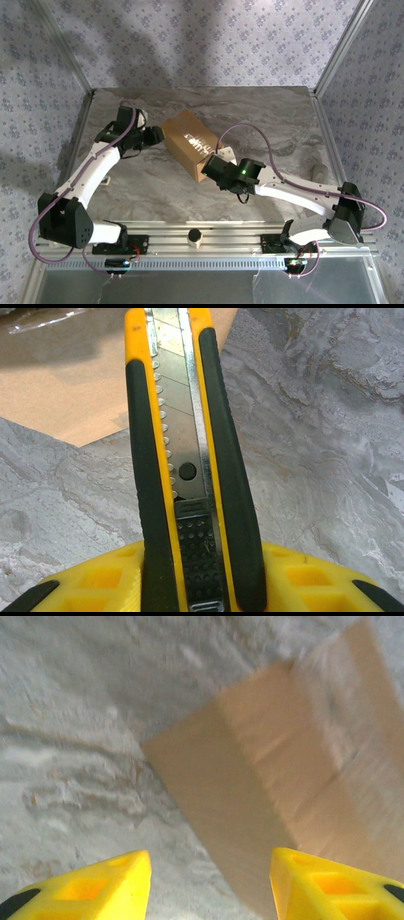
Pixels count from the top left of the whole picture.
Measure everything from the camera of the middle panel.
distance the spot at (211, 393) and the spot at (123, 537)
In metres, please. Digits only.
0.193

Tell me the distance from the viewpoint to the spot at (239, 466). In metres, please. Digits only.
0.077

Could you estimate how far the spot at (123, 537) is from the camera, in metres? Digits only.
0.230

